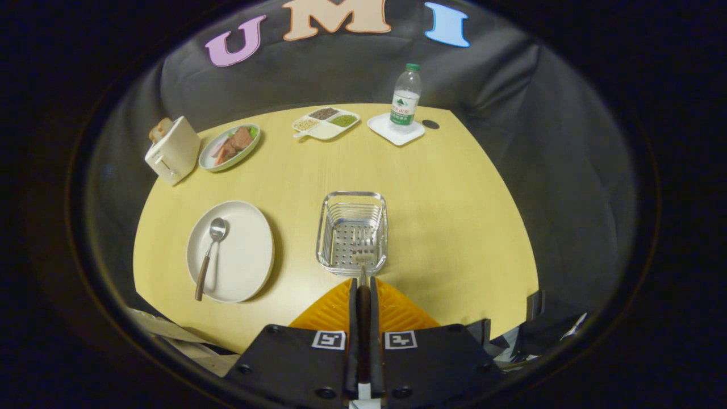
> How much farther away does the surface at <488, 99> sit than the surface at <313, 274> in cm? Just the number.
20.6
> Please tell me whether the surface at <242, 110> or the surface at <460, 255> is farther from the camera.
surface at <242, 110>
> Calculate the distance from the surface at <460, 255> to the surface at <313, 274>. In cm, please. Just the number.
26.9
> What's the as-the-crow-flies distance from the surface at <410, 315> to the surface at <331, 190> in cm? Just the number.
32.0
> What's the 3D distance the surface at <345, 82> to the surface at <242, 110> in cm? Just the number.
47.4
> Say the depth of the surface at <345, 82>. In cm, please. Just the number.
53.0
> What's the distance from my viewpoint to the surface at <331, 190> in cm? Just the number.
36.9
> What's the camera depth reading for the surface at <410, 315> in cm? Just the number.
8.6
